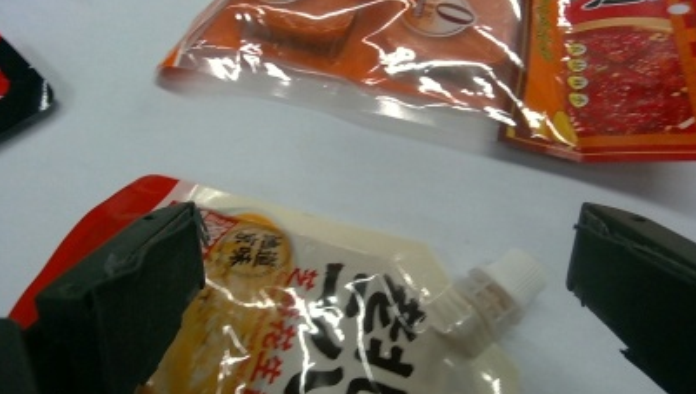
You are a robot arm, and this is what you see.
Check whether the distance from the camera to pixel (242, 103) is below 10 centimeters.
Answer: no
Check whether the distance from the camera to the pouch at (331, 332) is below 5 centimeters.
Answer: no
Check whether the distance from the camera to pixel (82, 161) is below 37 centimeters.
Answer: yes
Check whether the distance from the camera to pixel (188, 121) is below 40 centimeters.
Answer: yes
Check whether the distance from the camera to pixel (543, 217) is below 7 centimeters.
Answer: no
